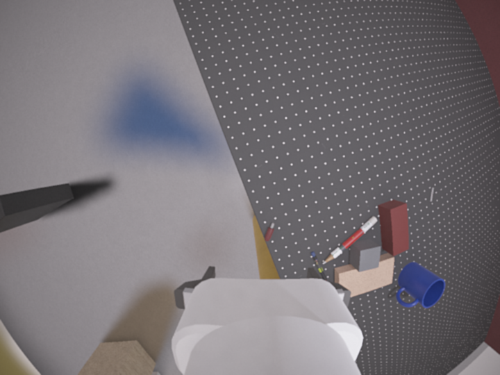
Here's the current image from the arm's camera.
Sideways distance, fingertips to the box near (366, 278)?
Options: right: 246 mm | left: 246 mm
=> right: 246 mm
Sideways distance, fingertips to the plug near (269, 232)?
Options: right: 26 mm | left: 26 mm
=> right: 26 mm
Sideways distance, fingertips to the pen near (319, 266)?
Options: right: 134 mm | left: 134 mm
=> right: 134 mm
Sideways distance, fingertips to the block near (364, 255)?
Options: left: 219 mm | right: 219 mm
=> right: 219 mm
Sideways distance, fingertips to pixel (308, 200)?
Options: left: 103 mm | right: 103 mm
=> right: 103 mm
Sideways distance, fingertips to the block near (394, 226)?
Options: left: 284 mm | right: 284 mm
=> right: 284 mm
